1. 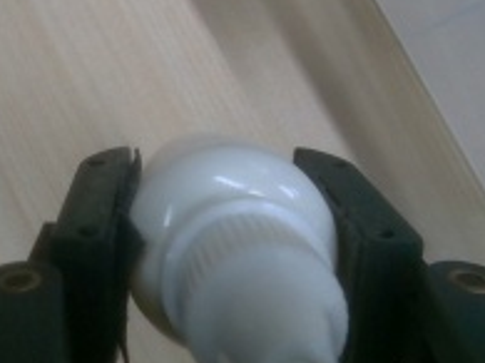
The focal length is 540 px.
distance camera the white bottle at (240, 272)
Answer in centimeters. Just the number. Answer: 6.8
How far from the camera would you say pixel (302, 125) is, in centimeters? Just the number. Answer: 19.3
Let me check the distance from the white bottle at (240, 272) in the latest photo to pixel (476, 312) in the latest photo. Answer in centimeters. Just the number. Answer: 2.8
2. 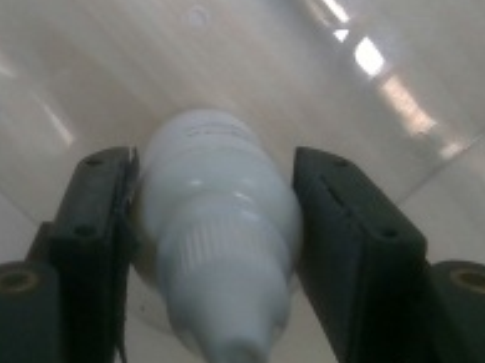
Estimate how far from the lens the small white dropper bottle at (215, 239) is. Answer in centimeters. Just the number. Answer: 7.4
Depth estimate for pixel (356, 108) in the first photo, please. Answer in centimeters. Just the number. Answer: 19.6
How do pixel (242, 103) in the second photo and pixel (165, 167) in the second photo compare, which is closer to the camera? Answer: pixel (165, 167) in the second photo
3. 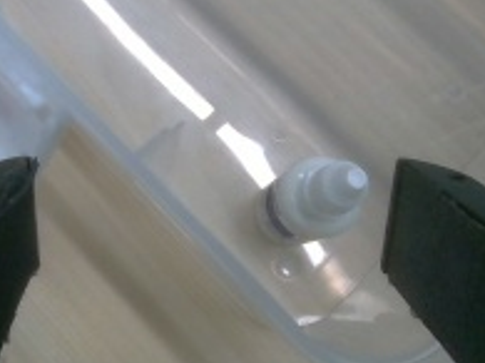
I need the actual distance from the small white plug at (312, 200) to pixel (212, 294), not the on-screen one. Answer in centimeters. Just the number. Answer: 7.7
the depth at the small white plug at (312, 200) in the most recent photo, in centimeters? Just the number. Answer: 19.2
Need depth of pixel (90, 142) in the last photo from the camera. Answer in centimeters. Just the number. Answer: 24.5
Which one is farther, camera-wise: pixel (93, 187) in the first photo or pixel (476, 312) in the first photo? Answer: pixel (93, 187) in the first photo
